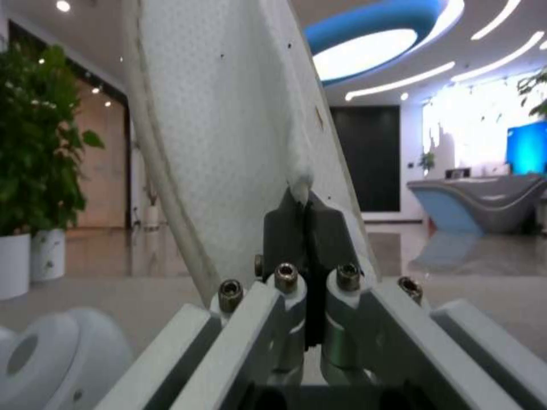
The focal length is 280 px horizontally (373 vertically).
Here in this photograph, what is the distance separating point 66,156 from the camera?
2.821 metres

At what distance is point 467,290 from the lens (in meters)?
2.164

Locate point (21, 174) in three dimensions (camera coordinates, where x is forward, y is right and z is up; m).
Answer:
(2.530, -2.326, 0.211)

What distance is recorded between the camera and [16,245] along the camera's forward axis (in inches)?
93.71

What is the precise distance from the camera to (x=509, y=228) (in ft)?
15.207

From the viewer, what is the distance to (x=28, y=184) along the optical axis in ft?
8.364

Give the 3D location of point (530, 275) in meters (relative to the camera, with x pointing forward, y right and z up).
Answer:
(2.488, 2.327, -0.480)

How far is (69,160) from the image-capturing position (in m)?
2.840

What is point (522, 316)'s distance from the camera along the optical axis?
169.9cm

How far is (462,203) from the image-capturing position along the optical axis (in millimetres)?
4883

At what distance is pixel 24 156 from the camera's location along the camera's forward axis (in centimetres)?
252.9
